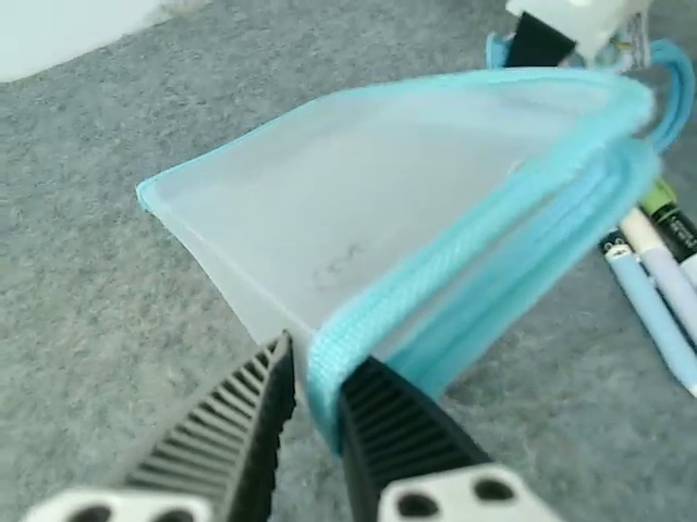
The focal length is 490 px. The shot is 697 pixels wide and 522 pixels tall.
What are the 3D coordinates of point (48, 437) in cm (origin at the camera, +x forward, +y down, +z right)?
(22.7, 8.0, -13.8)

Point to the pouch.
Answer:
(359, 228)

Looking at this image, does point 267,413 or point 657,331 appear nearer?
point 267,413

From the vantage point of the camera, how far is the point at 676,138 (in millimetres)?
232

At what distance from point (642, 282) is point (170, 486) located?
0.665ft

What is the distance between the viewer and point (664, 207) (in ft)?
0.717

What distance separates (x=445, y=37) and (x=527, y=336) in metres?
0.175

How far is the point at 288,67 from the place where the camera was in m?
0.289

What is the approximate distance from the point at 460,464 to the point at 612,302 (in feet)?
0.523

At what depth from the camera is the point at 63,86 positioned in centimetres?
33.3

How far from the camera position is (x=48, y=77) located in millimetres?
340

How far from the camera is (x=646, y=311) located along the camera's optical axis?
0.203m

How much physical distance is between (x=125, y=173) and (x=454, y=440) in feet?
0.855

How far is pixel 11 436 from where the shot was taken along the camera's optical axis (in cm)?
23.0

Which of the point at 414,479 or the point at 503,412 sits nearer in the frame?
the point at 414,479

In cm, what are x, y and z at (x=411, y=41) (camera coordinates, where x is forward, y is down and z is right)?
(28.1, -12.7, 3.6)

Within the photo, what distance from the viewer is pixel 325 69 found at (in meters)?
0.284

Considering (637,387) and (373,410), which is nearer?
(373,410)
